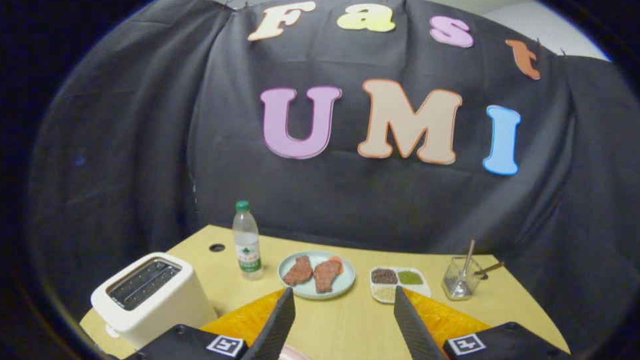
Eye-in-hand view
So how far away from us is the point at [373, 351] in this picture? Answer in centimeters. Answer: 26cm.
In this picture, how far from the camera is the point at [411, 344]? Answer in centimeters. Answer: 7cm.
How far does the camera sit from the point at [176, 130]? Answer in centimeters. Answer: 78cm.
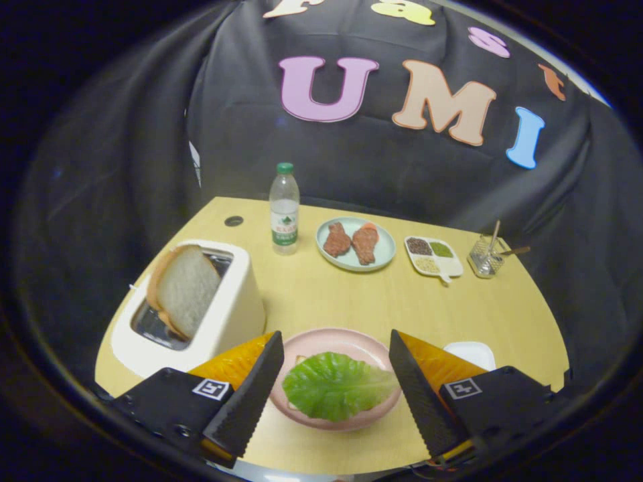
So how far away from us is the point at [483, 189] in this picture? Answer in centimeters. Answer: 69cm.
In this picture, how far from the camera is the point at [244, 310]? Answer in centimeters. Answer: 24cm.
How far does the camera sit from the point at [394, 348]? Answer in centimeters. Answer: 12cm.
